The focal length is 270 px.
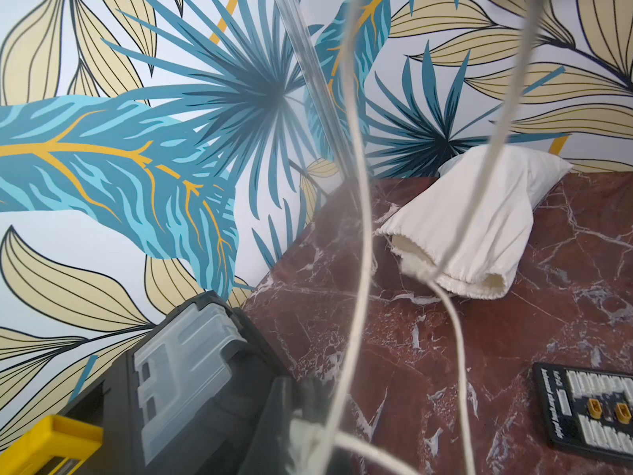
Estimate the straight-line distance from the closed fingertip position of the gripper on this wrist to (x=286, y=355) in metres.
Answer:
0.361

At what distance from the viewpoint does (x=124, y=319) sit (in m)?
0.415

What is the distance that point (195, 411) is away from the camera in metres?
0.203

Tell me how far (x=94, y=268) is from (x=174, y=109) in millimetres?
279

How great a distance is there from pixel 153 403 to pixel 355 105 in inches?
26.60

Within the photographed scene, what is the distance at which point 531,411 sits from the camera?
280mm

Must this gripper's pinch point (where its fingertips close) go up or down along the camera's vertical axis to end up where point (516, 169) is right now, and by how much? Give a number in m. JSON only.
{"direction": "up", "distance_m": 0.141}

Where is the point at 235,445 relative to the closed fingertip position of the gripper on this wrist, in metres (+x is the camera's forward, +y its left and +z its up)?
(0.095, 0.052, -0.092)

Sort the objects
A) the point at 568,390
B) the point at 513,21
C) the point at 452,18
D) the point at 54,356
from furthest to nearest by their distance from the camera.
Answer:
the point at 452,18 → the point at 513,21 → the point at 54,356 → the point at 568,390

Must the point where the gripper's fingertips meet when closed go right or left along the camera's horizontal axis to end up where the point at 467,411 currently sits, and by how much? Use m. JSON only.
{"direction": "right", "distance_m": 0.167}

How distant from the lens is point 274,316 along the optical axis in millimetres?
502

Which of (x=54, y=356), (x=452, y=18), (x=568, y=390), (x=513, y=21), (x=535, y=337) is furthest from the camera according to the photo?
(x=452, y=18)

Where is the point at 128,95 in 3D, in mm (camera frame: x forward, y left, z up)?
(396, 297, 211)

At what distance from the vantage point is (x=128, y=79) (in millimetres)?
395

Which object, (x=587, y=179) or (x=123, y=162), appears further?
(x=587, y=179)

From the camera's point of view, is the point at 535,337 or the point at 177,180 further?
the point at 177,180

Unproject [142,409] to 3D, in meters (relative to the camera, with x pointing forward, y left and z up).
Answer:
(0.223, 0.154, -0.142)

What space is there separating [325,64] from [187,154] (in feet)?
1.308

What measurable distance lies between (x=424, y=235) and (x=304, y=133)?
1.469 feet

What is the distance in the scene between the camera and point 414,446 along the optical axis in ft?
0.957

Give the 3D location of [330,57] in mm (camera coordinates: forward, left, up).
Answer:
(629, -31, 397)

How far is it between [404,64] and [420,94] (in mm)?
66

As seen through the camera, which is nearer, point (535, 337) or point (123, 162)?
point (535, 337)

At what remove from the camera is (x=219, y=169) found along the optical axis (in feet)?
1.713

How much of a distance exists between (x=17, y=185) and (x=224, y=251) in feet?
1.032

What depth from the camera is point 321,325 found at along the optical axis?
446 mm

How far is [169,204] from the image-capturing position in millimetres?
454
